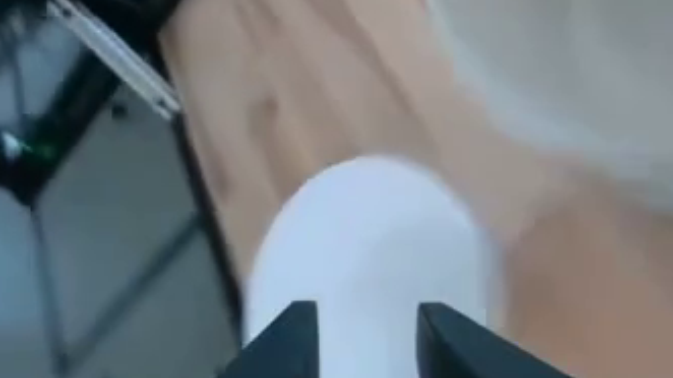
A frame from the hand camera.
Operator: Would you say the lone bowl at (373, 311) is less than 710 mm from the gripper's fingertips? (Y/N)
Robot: Y
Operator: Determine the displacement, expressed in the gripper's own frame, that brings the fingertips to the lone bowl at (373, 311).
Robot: 20 mm to the right, 143 mm down and 265 mm forward
